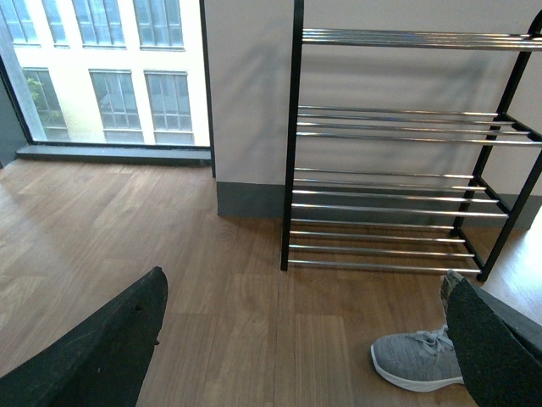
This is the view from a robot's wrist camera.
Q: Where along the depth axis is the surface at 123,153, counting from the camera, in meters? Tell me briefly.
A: In camera coordinates, the surface at 123,153 has a depth of 1.395 meters.
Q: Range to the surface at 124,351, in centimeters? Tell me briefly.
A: The range from the camera to the surface at 124,351 is 7.6 centimeters.
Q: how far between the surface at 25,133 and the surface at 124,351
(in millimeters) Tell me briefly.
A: Measured point to point, the surface at 25,133 and the surface at 124,351 are 1785 millimeters apart.
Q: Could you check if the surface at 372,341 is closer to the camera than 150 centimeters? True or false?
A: true
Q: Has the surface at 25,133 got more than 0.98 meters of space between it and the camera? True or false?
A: true
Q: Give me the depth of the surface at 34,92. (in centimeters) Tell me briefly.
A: The surface at 34,92 sits 166.8 centimeters from the camera.
